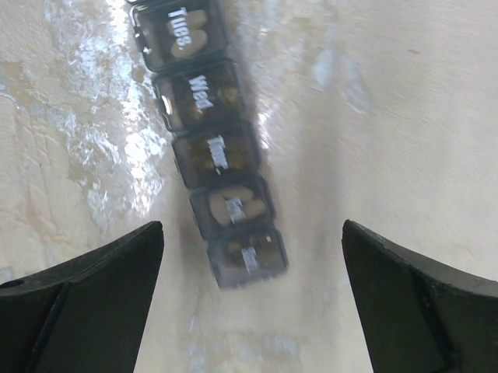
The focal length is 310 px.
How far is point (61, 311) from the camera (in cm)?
7.0
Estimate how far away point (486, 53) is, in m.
0.17
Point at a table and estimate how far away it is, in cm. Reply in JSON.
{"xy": [405, 116], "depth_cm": 17.0}
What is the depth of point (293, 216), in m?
0.18
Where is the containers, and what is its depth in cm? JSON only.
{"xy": [214, 155], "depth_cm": 14.6}
